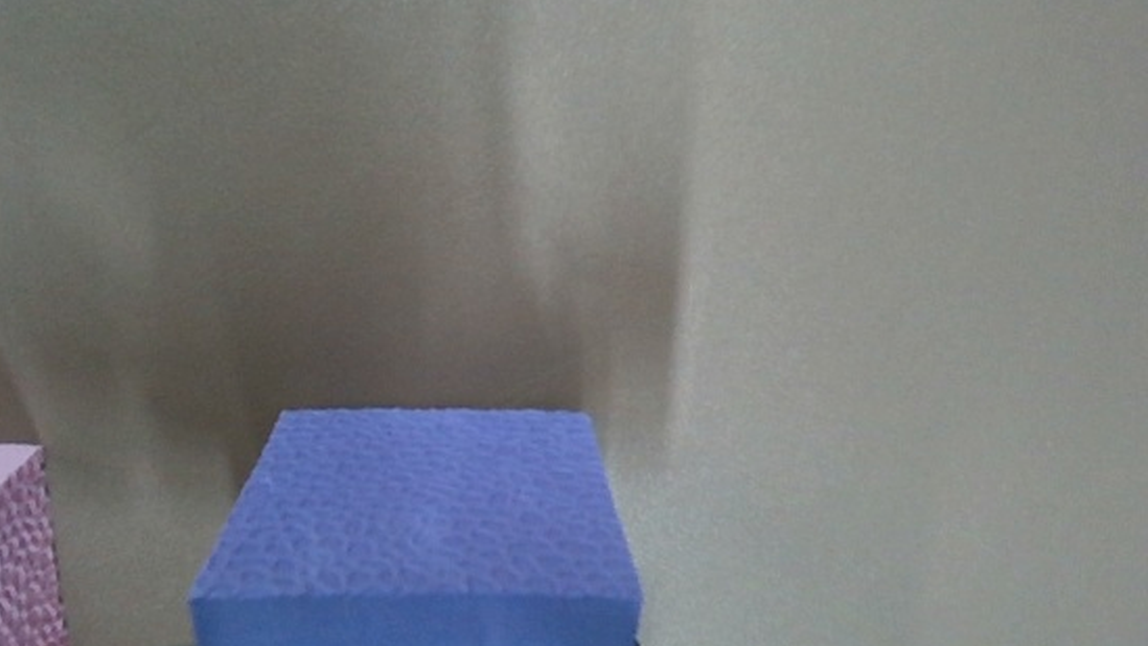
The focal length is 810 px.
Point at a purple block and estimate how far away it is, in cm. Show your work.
Location: (417, 594)
Endpoints: (193, 616), (638, 616)
Span in the image = 638 − 193 = 445 px
Real span ≈ 5.8 cm
Depth = focal length × real span / span in the image = 810 × 5.8 / 445 = 10.6 cm
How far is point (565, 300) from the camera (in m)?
0.159
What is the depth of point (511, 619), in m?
0.105
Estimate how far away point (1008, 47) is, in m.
0.151
